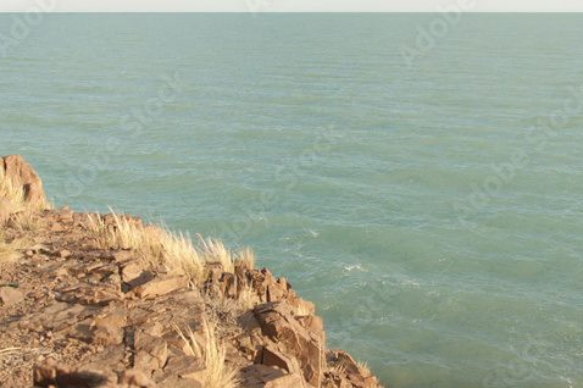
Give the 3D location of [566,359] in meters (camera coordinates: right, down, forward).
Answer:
(6.51, 3.92, 15.53)

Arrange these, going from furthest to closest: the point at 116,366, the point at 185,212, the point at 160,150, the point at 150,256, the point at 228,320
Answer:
1. the point at 160,150
2. the point at 185,212
3. the point at 150,256
4. the point at 228,320
5. the point at 116,366

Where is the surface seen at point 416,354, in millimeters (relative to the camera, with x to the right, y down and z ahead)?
(3024, 3855, 16234)

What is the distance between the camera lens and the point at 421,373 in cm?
1534

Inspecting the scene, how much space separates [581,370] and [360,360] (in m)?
5.09

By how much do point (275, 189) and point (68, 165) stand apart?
36.7ft

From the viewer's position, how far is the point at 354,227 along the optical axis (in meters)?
24.1

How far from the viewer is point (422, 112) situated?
44.4 meters

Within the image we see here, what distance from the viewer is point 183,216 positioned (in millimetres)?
26430

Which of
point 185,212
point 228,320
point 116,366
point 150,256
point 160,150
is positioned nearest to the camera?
point 116,366

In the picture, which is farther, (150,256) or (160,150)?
(160,150)

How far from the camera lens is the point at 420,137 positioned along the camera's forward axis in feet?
123

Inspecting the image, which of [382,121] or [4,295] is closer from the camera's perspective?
[4,295]

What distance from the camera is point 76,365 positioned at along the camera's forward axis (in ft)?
24.9

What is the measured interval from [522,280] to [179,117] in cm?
2996

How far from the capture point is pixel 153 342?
801cm

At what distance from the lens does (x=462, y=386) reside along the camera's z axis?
14.8m

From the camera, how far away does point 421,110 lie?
45.3 meters

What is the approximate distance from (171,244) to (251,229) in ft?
43.3

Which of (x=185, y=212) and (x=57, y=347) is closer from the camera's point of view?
(x=57, y=347)

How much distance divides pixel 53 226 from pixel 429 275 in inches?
455

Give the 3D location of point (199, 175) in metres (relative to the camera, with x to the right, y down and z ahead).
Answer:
(-4.03, -0.86, 31.83)

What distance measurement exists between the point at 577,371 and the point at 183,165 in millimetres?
22556
